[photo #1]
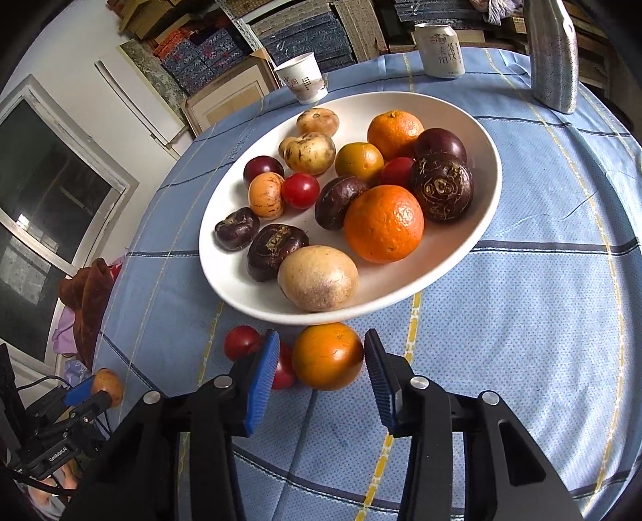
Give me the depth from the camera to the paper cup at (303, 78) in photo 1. The camera sees the paper cup at (303, 78) in photo 1 at a depth of 11.9 in.
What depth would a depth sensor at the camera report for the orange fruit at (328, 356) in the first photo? The distance between the camera and the orange fruit at (328, 356) in the first photo comes out to 4.3 in.
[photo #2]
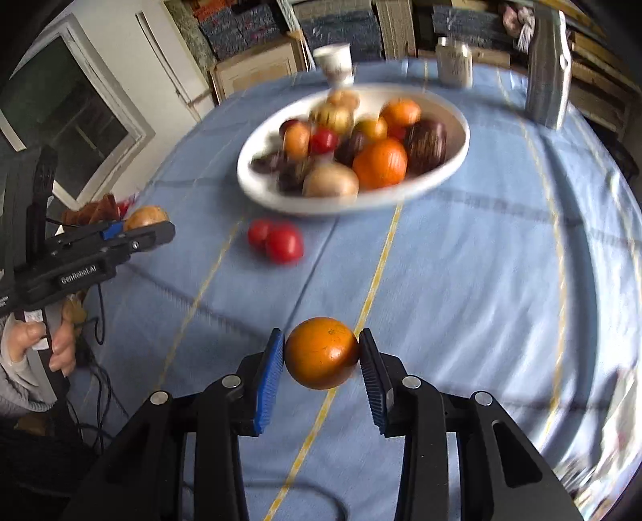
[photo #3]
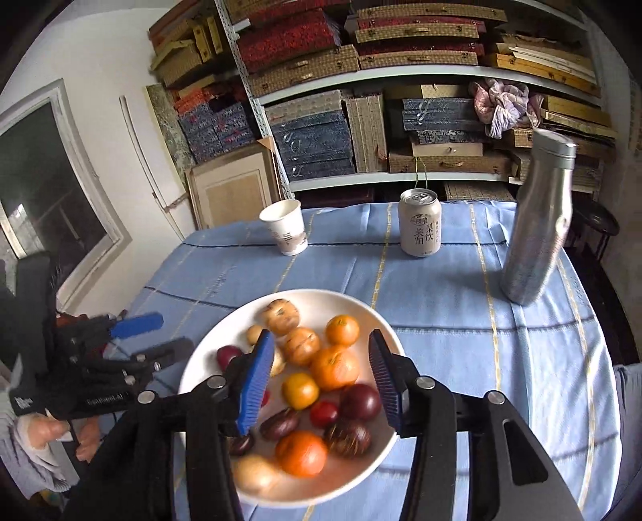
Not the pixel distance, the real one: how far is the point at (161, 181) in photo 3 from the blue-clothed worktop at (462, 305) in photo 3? The actual distance between the point at (161, 181) in photo 3 and the blue-clothed worktop at (462, 305) in photo 3 is close to 63.1 in.
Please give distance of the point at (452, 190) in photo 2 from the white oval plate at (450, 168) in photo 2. The actual distance between the point at (452, 190) in photo 2 and the white oval plate at (450, 168) in photo 2 is close to 1.5 in.
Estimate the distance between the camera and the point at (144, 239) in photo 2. The image puts the point at (144, 239) in photo 2 at a depth of 5.8 in.
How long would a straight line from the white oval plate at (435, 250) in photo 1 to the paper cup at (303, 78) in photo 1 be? Measured point to point, the white oval plate at (435, 250) in photo 1 and the paper cup at (303, 78) in photo 1 are 14.1 in apart.
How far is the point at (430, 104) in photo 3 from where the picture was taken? The distance from the camera to the point at (430, 104) in photo 3 is 32.6 in.
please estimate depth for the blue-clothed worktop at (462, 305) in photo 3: The distance between the camera and the blue-clothed worktop at (462, 305) in photo 3 comes out to 10.8 in.
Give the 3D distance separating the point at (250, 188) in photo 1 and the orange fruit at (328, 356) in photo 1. In the real scene, the point at (250, 188) in photo 1 and the orange fruit at (328, 356) in photo 1 are separated by 5.9 in, point to point.
